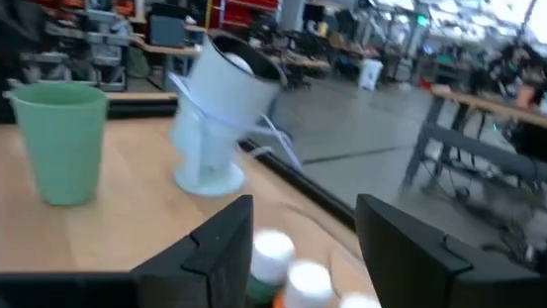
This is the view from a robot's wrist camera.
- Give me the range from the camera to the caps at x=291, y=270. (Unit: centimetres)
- I'd estimate 18.9 centimetres.
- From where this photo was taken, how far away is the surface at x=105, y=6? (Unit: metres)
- I'd say 1.852 metres.
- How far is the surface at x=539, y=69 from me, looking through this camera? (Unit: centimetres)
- 196.3 centimetres or so.
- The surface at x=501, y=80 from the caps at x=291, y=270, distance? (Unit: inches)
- About 97.5 inches, straight-line.
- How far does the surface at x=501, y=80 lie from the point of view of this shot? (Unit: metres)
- 2.094 metres, roughly.
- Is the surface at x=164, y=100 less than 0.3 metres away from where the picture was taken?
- no
